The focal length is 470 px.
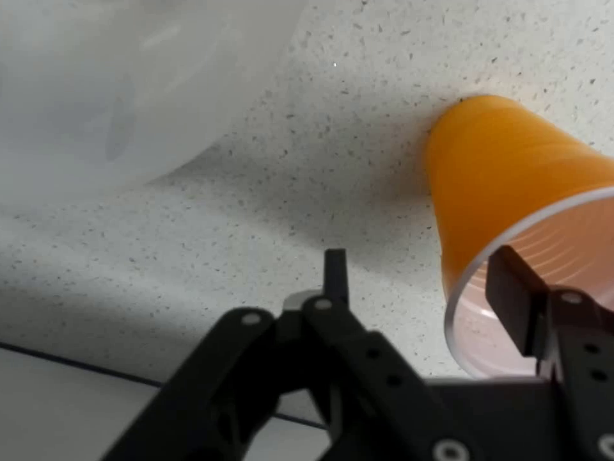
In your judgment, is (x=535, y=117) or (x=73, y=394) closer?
(x=535, y=117)

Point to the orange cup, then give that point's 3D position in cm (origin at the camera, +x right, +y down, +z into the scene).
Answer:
(490,150), at (7.4, -3.2, 18.4)

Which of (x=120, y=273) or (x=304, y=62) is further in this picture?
(x=120, y=273)

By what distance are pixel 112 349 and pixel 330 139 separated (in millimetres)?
227

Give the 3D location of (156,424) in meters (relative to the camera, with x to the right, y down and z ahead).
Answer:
(-0.027, 0.035, 0.087)

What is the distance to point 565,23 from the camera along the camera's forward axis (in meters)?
0.208

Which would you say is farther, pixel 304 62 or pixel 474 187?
pixel 304 62

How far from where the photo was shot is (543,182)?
0.485 ft

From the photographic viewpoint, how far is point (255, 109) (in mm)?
238

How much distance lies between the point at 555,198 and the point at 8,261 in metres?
0.305

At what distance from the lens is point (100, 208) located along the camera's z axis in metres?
0.275

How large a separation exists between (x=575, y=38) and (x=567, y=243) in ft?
0.315

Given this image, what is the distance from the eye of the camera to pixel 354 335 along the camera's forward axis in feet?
0.345

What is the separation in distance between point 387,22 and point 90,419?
0.304 m

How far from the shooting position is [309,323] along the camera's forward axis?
0.119 metres

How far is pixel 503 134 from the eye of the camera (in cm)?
19.0

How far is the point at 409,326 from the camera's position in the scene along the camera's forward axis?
1.077 feet

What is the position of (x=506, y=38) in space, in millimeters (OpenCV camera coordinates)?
(93, -89, 213)
